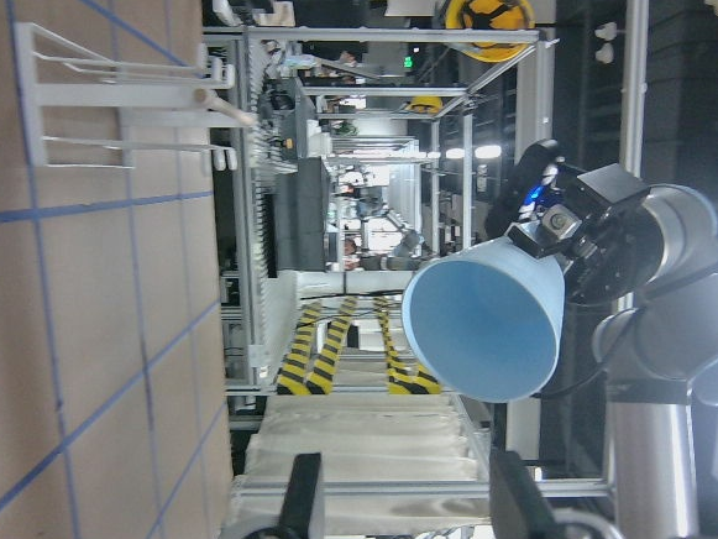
Operator: Quick sanity check: pixel (25, 529) more than 34 centimetres out from the camera? Reply YES or NO.
Robot: YES
Operator: Quick sanity check: pixel (641, 298) more than 30 centimetres out from the camera? Reply YES or NO.
Robot: YES
Operator: Quick sanity check: pixel (71, 319) more than 30 centimetres out from the camera? Reply YES or NO.
Robot: YES
